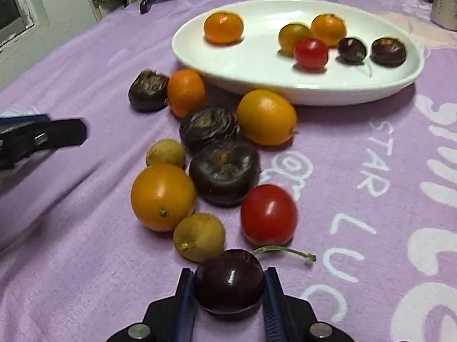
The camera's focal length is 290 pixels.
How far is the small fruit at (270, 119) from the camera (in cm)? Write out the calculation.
Real span ~ 4.0 cm
Edge pixels: (237, 107), (294, 128)
Apparent span = sqrt((294 - 237)**2 + (128 - 107)**2) = 61 px
Distance from the camera = focal length * real span / apparent span = 290 * 4.0 / 61 = 19.0 cm
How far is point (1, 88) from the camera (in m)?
0.905
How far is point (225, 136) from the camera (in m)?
0.181
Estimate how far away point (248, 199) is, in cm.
14.1
